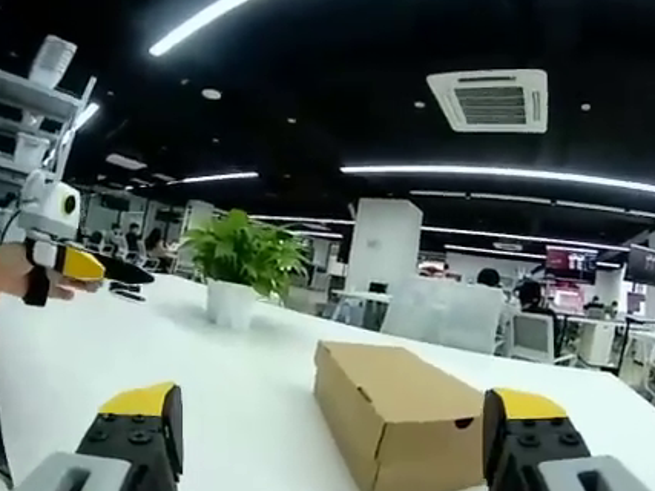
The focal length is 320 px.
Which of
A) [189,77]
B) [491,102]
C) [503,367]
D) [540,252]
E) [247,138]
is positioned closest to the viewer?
[503,367]

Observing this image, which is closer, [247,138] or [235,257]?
[235,257]

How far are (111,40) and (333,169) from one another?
3.573 m

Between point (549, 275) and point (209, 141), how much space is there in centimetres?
476.3

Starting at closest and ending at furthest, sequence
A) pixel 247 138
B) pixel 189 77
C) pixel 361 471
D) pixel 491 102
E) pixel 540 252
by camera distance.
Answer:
1. pixel 361 471
2. pixel 491 102
3. pixel 189 77
4. pixel 247 138
5. pixel 540 252

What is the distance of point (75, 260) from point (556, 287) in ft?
12.277

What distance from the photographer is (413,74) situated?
242.5 centimetres

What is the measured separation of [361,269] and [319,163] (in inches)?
73.45

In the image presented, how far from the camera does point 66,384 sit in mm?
290

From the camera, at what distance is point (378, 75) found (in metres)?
2.557

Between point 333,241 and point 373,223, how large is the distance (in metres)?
0.745

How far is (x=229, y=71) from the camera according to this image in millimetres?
2739

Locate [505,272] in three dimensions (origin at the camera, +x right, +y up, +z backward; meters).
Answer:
(3.050, -0.458, -4.943)

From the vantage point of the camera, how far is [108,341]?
19.51 inches

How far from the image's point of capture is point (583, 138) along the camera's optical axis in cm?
243.0

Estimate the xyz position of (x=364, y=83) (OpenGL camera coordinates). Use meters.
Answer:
(0.344, 1.488, -2.703)

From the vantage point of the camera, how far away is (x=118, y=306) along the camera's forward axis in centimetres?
77.0

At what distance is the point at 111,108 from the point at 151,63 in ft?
4.786

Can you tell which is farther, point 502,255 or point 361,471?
point 502,255

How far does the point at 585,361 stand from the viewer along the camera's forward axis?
11.783ft

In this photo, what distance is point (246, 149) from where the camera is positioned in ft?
14.957

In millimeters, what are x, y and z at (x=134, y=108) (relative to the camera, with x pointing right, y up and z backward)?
(-2567, 1838, -3467)

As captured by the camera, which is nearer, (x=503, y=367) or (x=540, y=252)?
(x=503, y=367)
